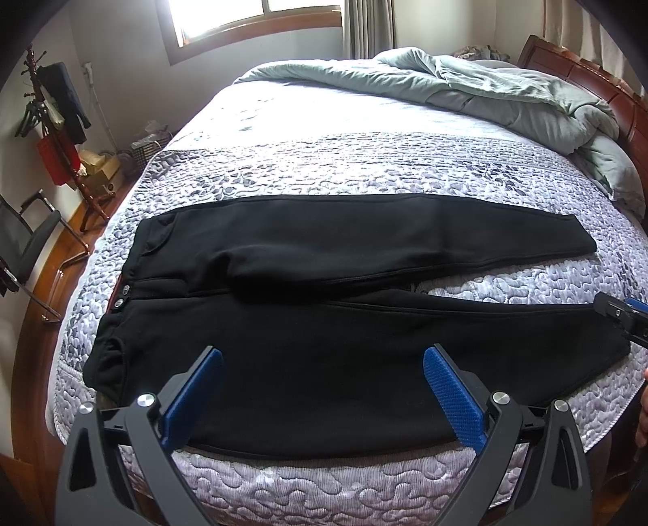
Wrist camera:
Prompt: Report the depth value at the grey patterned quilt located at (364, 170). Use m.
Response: About 0.458 metres.

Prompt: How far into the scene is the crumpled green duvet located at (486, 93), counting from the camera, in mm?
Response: About 570 millimetres.

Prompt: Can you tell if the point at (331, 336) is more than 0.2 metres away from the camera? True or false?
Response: True.

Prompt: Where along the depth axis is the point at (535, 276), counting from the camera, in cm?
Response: About 28.2 centimetres.

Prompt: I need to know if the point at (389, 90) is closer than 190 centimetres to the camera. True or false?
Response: True.

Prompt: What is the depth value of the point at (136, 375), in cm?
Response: About 21.7 centimetres.

